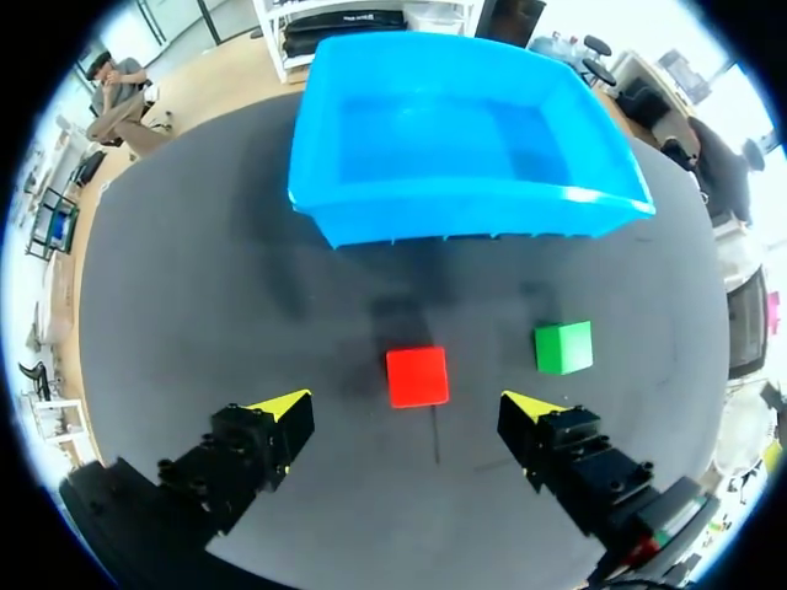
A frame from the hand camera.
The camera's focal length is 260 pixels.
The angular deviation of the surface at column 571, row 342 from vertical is 88°.
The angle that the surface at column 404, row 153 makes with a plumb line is 88°.
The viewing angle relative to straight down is 10°.
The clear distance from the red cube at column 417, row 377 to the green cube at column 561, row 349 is 0.069 metres.
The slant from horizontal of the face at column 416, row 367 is 3°.
